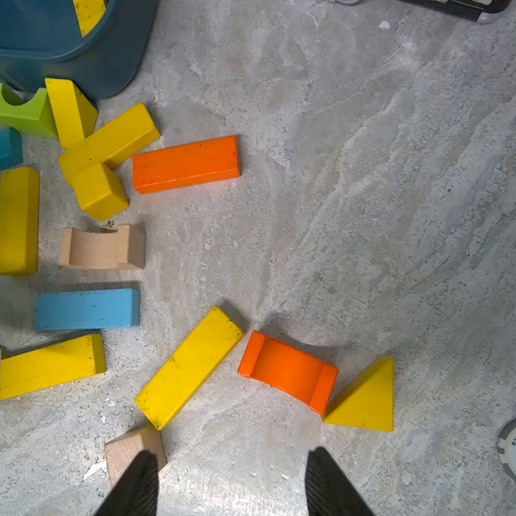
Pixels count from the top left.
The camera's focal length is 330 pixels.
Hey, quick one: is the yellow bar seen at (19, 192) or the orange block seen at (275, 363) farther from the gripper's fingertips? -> yellow bar
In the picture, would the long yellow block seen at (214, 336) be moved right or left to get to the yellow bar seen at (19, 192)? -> left
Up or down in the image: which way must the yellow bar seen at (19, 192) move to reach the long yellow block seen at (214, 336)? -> down
